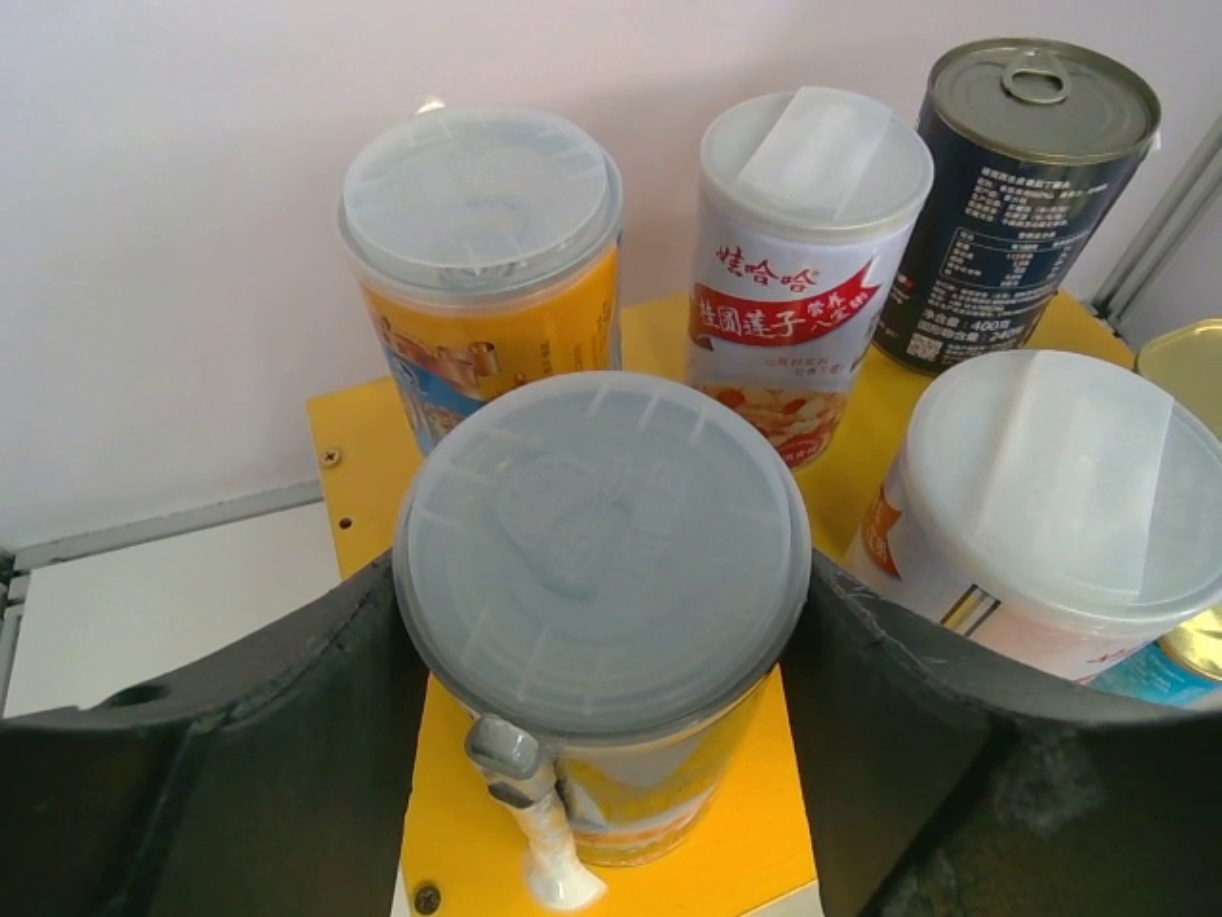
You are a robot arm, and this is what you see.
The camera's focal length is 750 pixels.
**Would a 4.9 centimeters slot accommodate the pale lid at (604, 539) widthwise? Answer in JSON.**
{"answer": false}

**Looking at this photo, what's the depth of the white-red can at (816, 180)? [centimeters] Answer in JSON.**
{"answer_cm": 20.4}

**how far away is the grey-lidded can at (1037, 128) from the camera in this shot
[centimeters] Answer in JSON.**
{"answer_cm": 24.5}

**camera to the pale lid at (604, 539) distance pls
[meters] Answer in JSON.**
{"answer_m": 0.115}

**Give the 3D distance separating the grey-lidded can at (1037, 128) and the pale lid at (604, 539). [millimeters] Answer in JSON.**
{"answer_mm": 229}

